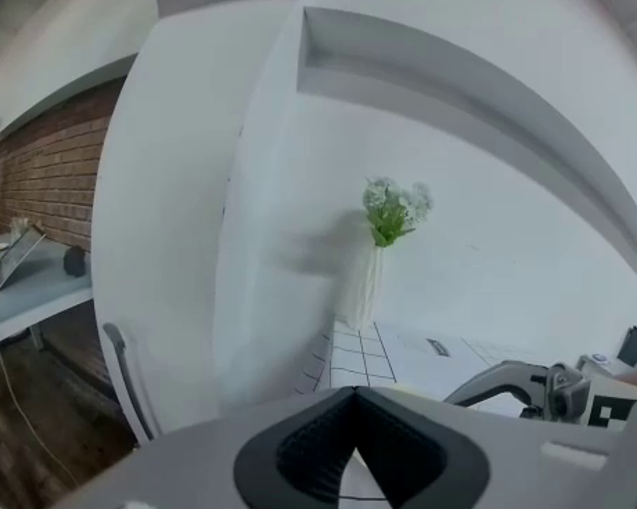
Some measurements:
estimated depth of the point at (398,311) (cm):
54.6
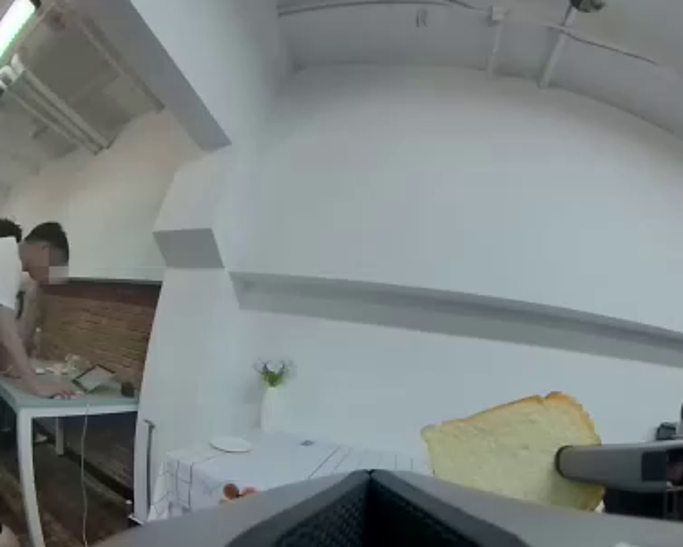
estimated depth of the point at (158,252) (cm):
157.0
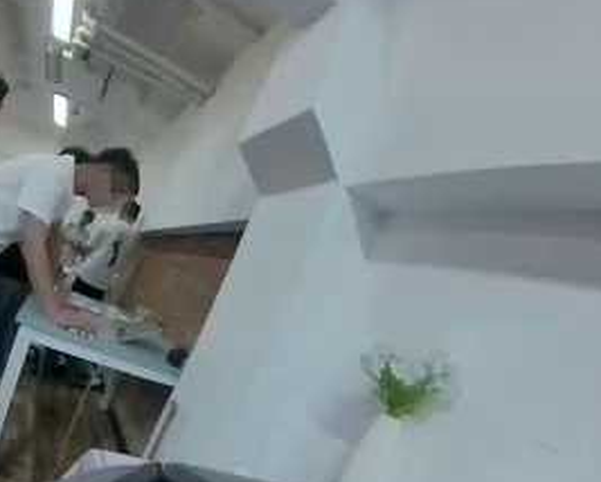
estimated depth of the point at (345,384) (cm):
87.3
